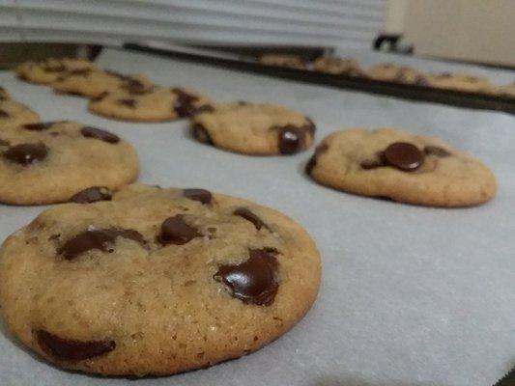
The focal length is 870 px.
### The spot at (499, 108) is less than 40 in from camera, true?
Yes

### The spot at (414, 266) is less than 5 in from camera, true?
No

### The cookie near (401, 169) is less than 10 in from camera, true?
No

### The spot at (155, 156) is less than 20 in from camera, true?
Yes

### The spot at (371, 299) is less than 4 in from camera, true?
No

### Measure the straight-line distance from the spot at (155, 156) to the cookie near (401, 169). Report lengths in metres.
Roughly 0.102 m

